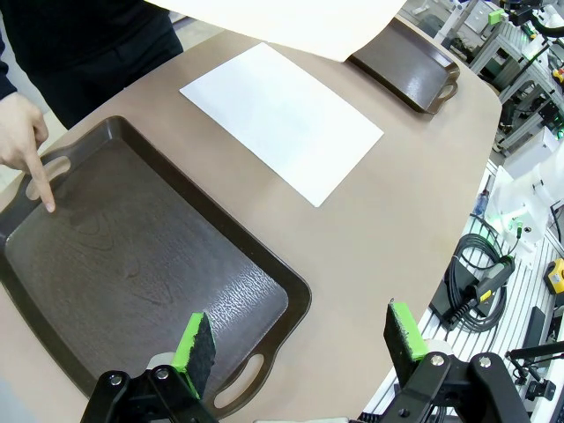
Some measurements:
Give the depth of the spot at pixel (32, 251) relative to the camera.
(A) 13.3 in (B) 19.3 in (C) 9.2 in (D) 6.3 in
A
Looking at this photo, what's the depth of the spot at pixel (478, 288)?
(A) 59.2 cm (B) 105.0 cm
A
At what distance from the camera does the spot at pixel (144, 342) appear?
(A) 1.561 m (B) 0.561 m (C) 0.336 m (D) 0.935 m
C
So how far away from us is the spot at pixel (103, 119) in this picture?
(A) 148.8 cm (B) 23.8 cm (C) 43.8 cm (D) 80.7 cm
C
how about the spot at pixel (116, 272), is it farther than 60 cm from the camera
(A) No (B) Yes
A
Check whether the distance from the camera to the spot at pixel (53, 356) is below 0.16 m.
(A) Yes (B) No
B
